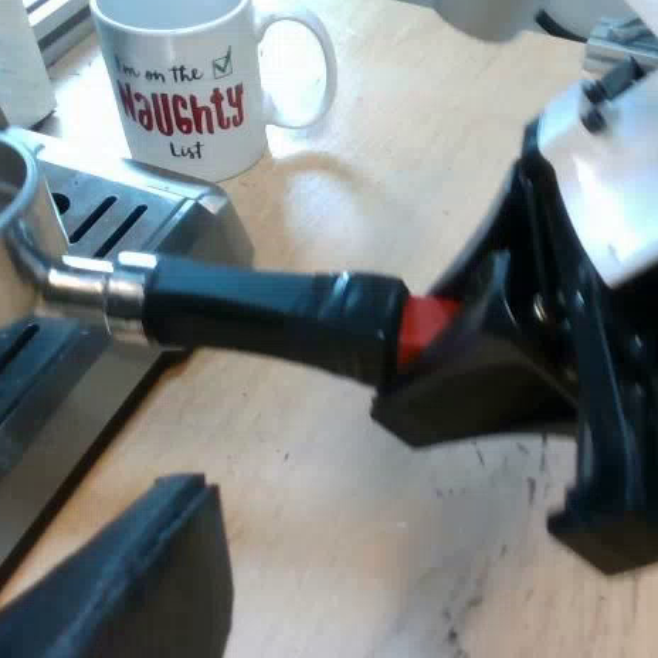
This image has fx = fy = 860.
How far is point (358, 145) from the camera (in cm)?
52.4
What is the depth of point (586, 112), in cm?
17.6
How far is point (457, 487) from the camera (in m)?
0.368
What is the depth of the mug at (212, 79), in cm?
46.1
